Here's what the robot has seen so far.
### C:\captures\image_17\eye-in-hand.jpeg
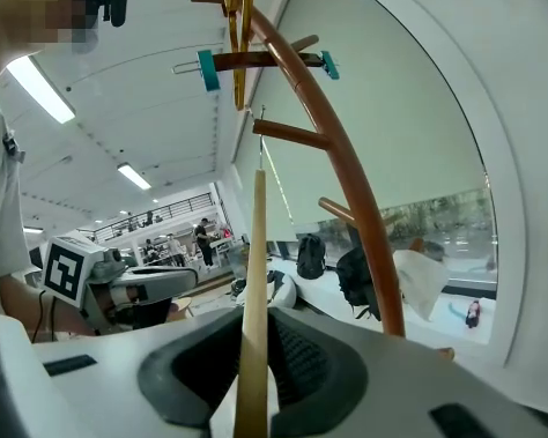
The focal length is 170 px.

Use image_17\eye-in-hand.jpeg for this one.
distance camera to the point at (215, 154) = 3.88m
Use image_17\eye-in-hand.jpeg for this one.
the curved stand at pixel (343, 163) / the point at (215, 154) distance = 4.23m
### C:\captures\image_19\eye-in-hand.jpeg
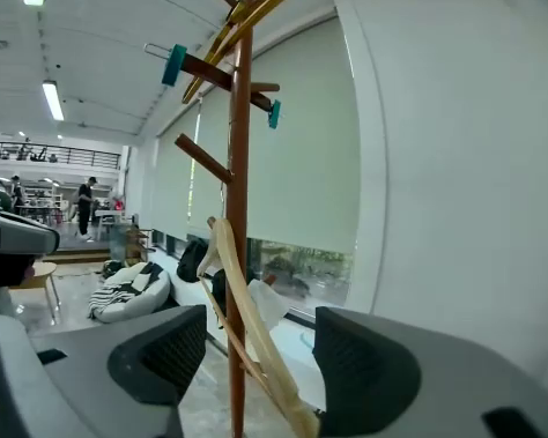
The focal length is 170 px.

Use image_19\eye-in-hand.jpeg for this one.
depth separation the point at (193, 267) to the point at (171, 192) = 0.73m
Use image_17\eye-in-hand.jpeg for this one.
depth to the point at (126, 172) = 2.32m
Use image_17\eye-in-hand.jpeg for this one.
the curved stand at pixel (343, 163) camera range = 0.20m
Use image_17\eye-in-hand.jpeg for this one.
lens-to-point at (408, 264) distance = 0.21m
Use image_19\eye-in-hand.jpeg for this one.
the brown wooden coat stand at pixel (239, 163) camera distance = 0.25m
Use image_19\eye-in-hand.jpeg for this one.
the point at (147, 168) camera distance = 2.94m
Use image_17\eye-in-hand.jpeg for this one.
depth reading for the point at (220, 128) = 2.81m
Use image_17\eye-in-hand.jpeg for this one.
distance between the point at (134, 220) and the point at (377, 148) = 6.24m
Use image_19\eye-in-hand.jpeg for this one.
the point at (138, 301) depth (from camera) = 1.29m
